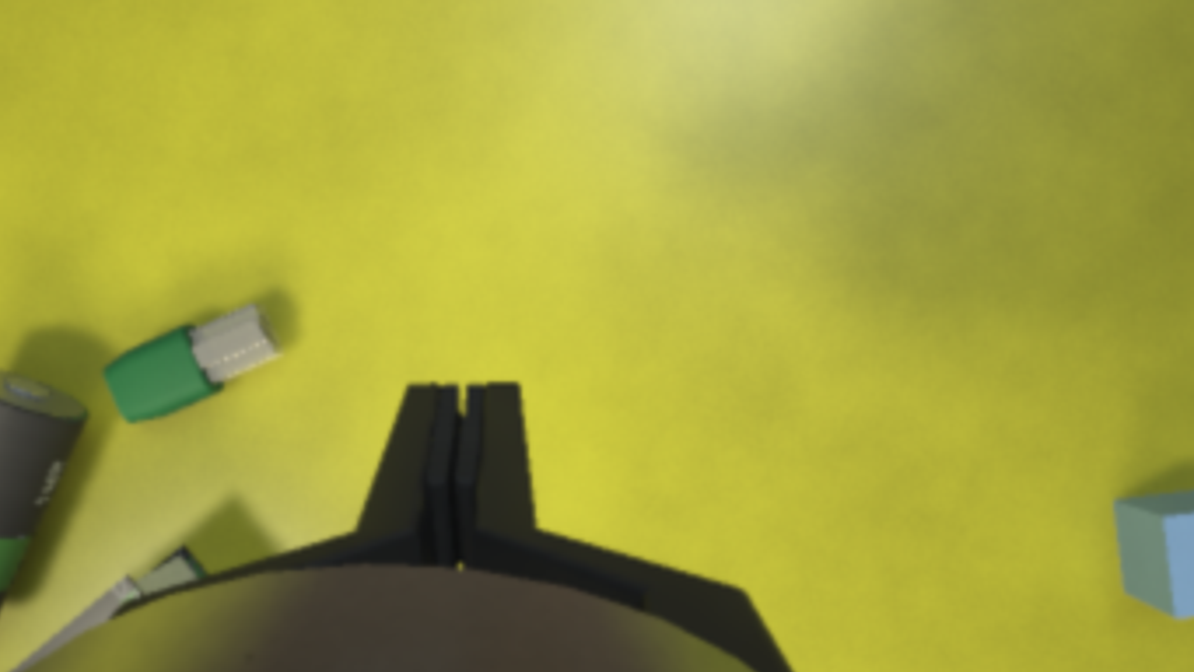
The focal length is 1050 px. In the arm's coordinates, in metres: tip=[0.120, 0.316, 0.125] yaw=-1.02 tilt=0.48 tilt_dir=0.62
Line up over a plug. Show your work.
Plug: at (190, 365)
Going straight down, the gripper lands at: (524, 385)
Error right in the picture: about -0.068 m
Error up in the picture: about 0.006 m
Picture right, in the arm's axes = (cos(yaw), sin(yaw)) = (cos(-1.02), sin(-1.02)) = (0.523, -0.852)
Picture up, in the arm's axes = (-sin(yaw), cos(yaw)) = (0.852, 0.523)
Move = error right * picture right + error up * picture up = -0.068 * (0.523, -0.852) + 0.006 * (0.852, 0.523) = (-0.030, 0.061) m
New position = tip + move = (0.120, 0.316) + (-0.030, 0.061) = (0.090, 0.377) m
Distance to move = sqrt((-0.030)^2 + 0.061^2) = 0.068 m
Lined up before moving (within 0.02 m)? 0.068 >= 0.02, so no
